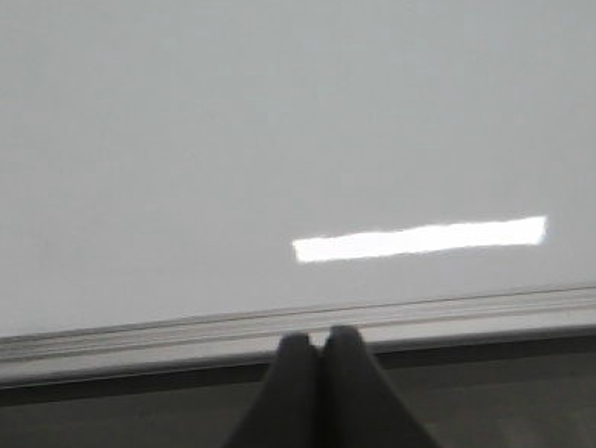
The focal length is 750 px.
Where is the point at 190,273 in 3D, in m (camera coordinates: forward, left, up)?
(0.325, 0.046, -0.021)

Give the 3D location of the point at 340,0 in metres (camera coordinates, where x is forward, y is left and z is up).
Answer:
(0.324, -0.019, 0.098)

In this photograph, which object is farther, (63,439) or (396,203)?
(63,439)

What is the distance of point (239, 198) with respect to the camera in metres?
0.325

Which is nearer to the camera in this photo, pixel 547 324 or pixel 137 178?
pixel 547 324

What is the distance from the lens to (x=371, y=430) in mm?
85

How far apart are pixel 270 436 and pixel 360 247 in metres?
0.236

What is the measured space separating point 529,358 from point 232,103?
0.171 m

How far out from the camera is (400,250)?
1.037 ft

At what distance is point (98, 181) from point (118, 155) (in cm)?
1.4

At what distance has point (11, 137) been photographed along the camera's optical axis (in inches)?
13.31

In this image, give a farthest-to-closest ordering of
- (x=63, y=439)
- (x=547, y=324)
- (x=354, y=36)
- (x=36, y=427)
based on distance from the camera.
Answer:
(x=63, y=439) > (x=36, y=427) > (x=354, y=36) > (x=547, y=324)

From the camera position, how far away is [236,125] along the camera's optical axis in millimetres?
327

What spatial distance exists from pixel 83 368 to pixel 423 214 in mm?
156

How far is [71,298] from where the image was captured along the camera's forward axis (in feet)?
1.081

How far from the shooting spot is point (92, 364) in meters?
0.321

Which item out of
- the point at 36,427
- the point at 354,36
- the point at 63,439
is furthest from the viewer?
the point at 63,439

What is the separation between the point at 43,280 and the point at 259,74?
0.129 metres

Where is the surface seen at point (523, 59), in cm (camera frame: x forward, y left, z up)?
(31.5, -9.6, 7.0)

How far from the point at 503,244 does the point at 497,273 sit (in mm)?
12

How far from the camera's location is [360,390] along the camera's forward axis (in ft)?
0.309

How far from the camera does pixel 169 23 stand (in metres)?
0.333
